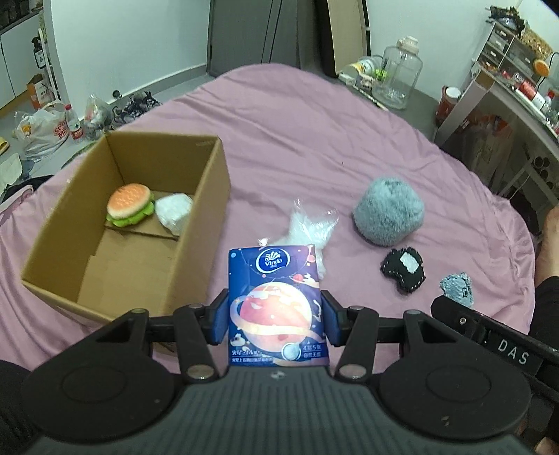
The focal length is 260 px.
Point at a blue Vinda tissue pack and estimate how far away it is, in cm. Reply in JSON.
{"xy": [276, 308], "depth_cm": 11.7}
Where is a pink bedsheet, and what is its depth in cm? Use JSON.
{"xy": [314, 140], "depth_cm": 42.3}
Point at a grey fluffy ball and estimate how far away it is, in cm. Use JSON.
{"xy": [389, 214], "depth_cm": 27.8}
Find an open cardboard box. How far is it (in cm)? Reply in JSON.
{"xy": [210, 196], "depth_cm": 23.7}
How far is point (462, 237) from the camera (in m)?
0.35
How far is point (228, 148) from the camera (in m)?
0.38
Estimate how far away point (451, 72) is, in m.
0.68
